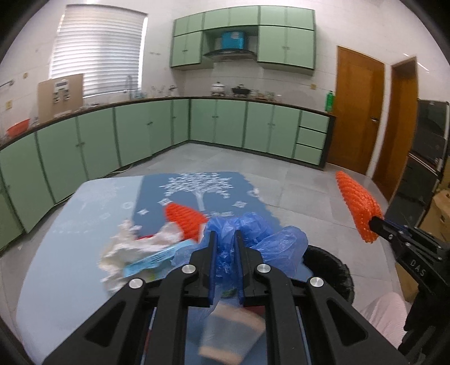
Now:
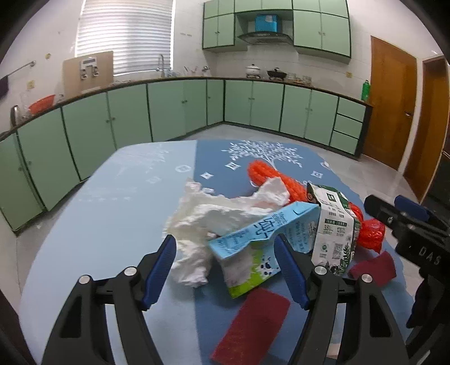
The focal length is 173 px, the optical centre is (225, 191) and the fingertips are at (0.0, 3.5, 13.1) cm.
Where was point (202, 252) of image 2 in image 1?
[121, 272]
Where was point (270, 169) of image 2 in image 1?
[180, 210]
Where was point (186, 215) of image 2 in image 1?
[110, 250]
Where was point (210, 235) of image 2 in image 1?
[126, 262]
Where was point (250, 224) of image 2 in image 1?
[147, 256]
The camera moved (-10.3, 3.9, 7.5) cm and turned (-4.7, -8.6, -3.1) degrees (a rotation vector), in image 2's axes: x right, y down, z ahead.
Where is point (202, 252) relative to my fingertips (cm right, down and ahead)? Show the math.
Match in image 1: (121, 272)
Lens distortion: too large to triangulate
Estimated depth ≈ 14.3 cm
Right of the camera ≈ -2.0 cm
Down from the camera ≈ 5.3 cm
From the fingertips = (right, down, depth) - fingertips = (-2.0, 5.3, 14.3) - (0.0, 3.5, 13.1) = (-2.0, 1.8, 1.2) cm
Between the fingers? no
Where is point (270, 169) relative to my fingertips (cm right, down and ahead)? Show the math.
Match in image 1: (180, 210)
Lens distortion: small
With the camera's turn undone = (180, 210) rotated by (4.7, 8.6, 3.1) degrees = (206, 194)
Parallax in x = 206 - 270 = -64 px
Pixels from centre = 206 - 225 = -19 px
Depth = (focal length * move right - pixels from centre * move ahead) / parallax = (173 * (-10.3) - (-19) * 7.5) / (-64) = (-1781.9 - (-142.5)) / (-64) = -1639.4 / (-64) = 25.6 cm
Right of the camera ≈ 6.9 cm
Down from the camera ≈ -3.3 cm
From the fingertips = (right, down, depth) - fingertips = (6.9, -3.3, 25.6) - (0.0, 3.5, 13.1) = (6.9, -6.8, 12.5) cm
Between the fingers? no
